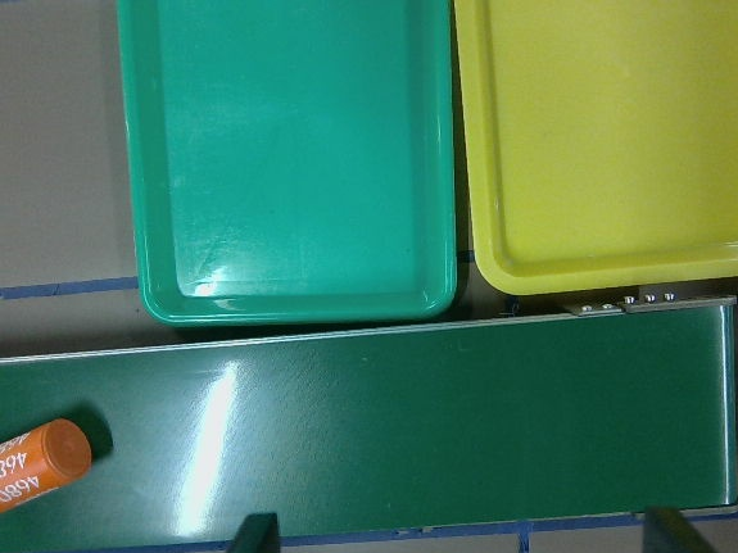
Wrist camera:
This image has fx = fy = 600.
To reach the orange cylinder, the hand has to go left.
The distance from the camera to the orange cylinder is 420 millimetres.
